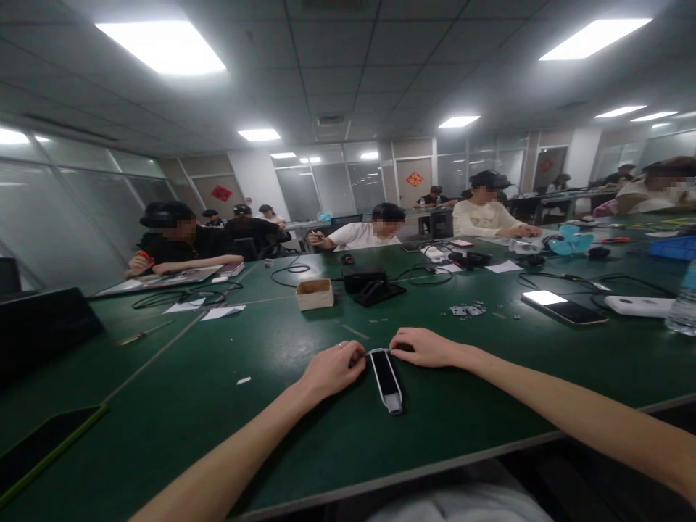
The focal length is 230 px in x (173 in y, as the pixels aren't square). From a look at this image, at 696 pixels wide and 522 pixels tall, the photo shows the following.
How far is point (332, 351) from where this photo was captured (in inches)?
15.28

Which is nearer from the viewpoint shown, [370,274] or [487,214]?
[370,274]

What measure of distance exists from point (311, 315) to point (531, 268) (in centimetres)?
77.9

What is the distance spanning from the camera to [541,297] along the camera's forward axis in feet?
1.721

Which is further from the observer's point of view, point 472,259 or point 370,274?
point 472,259

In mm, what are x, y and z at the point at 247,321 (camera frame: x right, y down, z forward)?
(-274, 224, 673)

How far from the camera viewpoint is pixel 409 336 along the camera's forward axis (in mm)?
396

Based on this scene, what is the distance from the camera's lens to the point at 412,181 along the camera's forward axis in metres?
5.765

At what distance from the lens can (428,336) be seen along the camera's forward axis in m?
0.381

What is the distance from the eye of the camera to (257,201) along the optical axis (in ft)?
20.105

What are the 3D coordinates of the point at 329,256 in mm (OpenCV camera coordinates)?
(-97, -31, 1329)

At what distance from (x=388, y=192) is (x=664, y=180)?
454.0 cm

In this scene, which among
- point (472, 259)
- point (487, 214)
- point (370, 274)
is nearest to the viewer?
point (370, 274)

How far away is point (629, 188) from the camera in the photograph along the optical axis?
5.011 ft

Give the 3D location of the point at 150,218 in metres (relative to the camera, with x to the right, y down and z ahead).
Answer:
(-0.950, -0.278, 1.252)

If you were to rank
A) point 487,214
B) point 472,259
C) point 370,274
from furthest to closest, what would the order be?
point 487,214 > point 472,259 > point 370,274

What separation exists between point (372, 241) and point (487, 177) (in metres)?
0.887

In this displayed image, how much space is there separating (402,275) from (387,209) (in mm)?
599

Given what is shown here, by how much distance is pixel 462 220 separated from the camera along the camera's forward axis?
4.949 feet

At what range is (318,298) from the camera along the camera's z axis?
0.656m

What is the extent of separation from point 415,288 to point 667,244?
36.14 inches

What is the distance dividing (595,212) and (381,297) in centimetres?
256.1
